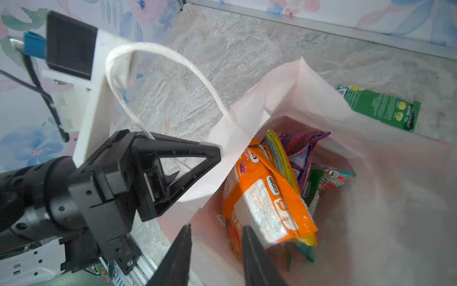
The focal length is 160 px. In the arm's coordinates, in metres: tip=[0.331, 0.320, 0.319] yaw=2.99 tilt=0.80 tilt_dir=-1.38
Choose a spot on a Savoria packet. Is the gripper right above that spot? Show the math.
Savoria packet: at (262, 206)
Spot straight below the gripper: (243, 212)
Offset right in the picture ≈ 0.022 m
Offset up in the picture ≈ 0.007 m
Picture right, in the arm's axes = (cos(yaw), sin(yaw)) = (cos(2.99), sin(2.99)) = (-0.989, 0.151)
Picture up, in the arm's axes = (-sin(yaw), cos(yaw)) = (-0.151, -0.989)
Move = offset right · picture right + offset up · picture up = 0.022 · (-0.989, 0.151) + 0.007 · (-0.151, -0.989) = (-0.023, -0.004) m
New position = tip + move = (0.331, 0.320) + (-0.023, -0.004) = (0.308, 0.316) m
Distance to move = √((-0.023)² + (-0.004)²) = 0.023 m
Lined up (within 0.02 m)? 0.023 ≥ 0.02, so no
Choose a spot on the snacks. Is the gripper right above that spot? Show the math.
Snacks: at (305, 145)
Spot straight below the gripper: (243, 212)
Offset right in the picture ≈ 0.079 m
Offset up in the picture ≈ 0.074 m
Picture right, in the arm's axes = (cos(yaw), sin(yaw)) = (cos(2.99), sin(2.99)) = (-0.989, 0.151)
Picture up, in the arm's axes = (-sin(yaw), cos(yaw)) = (-0.151, -0.989)
Move = offset right · picture right + offset up · picture up = 0.079 · (-0.989, 0.151) + 0.074 · (-0.151, -0.989) = (-0.089, -0.061) m
New position = tip + move = (0.331, 0.320) + (-0.089, -0.061) = (0.242, 0.259) m
Distance to move = √((-0.089)² + (-0.061)²) = 0.108 m
Lined up (within 0.02 m)? 0.108 ≥ 0.02, so no
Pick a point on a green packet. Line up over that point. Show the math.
Green packet: at (381, 109)
Spot straight below the gripper: (243, 212)
Offset right in the picture ≈ 0.245 m
Offset up in the picture ≈ 0.163 m
Picture right, in the arm's axes = (cos(yaw), sin(yaw)) = (cos(2.99), sin(2.99)) = (-0.989, 0.151)
Picture up, in the arm's axes = (-sin(yaw), cos(yaw)) = (-0.151, -0.989)
Move = offset right · picture right + offset up · picture up = 0.245 · (-0.989, 0.151) + 0.163 · (-0.151, -0.989) = (-0.267, -0.124) m
New position = tip + move = (0.331, 0.320) + (-0.267, -0.124) = (0.064, 0.196) m
Distance to move = √((-0.267)² + (-0.124)²) = 0.294 m
Lined up already (within 0.02 m)? 0.294 ≥ 0.02, so no
